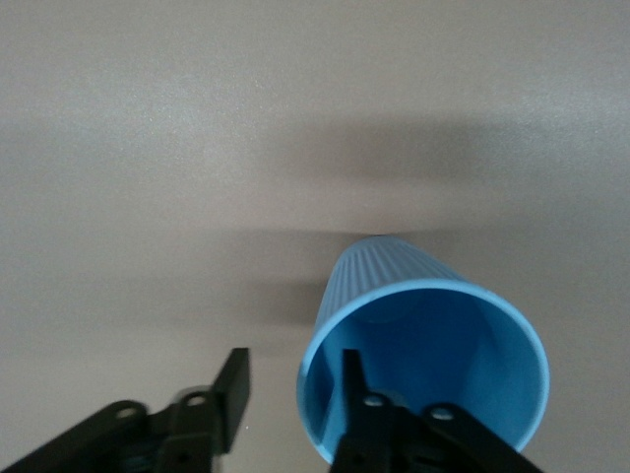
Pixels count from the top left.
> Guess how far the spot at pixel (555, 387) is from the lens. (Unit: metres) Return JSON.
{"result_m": 0.246}
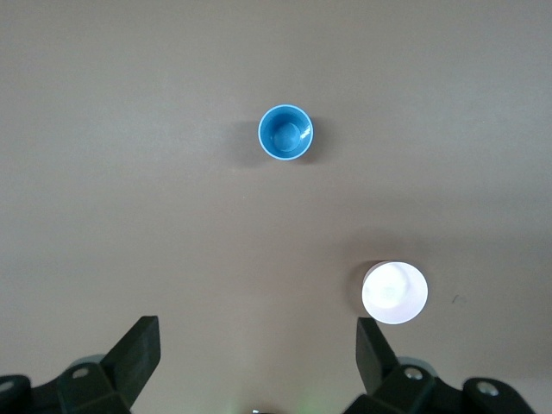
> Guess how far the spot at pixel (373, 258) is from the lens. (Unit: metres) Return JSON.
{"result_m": 0.642}
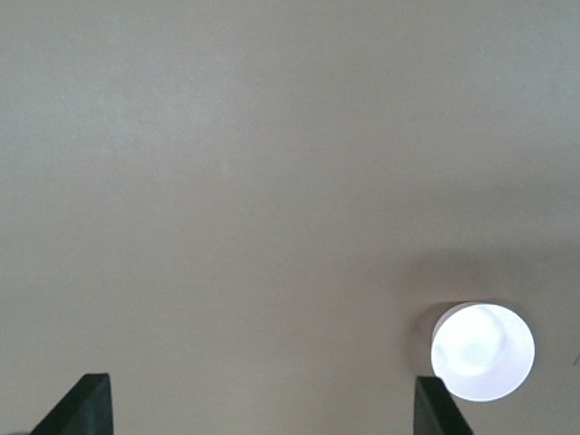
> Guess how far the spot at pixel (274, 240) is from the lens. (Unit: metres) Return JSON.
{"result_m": 0.628}
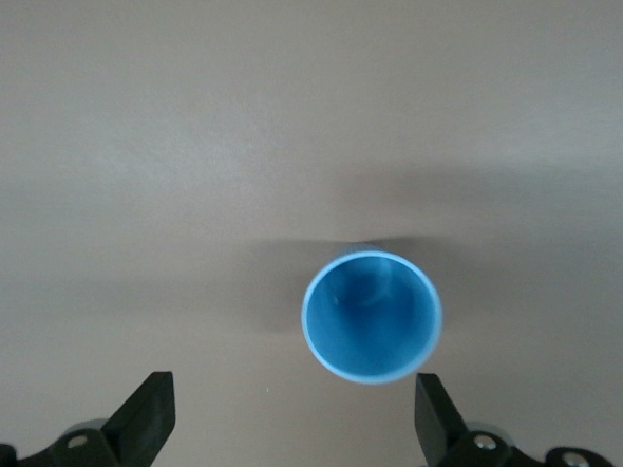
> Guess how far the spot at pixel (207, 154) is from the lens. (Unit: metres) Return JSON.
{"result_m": 0.343}
